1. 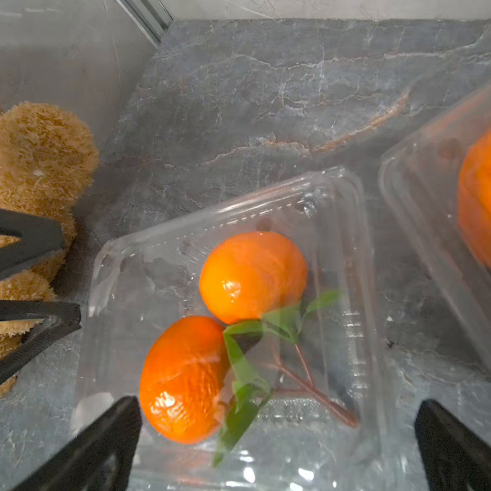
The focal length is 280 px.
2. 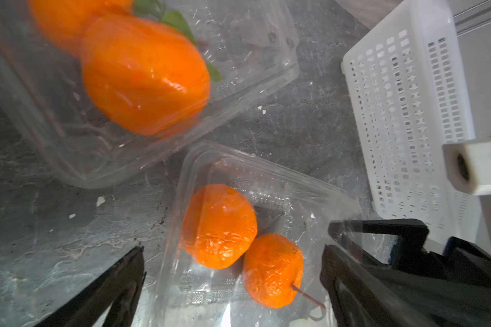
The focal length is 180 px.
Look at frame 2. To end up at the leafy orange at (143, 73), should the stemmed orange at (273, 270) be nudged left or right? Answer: Left.
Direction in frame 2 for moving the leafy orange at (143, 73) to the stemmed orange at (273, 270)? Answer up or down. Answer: Down.
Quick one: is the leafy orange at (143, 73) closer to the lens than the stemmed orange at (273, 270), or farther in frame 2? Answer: Closer.
